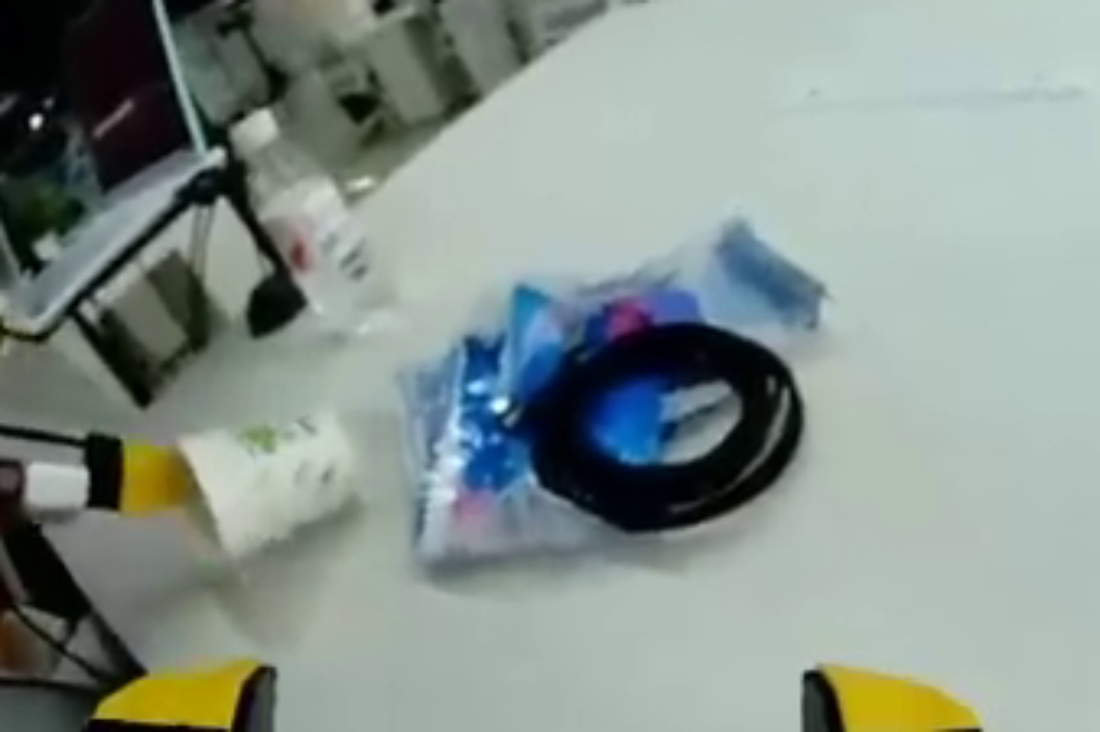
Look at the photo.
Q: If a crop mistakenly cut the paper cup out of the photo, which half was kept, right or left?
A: right
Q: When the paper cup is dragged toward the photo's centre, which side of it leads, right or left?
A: right
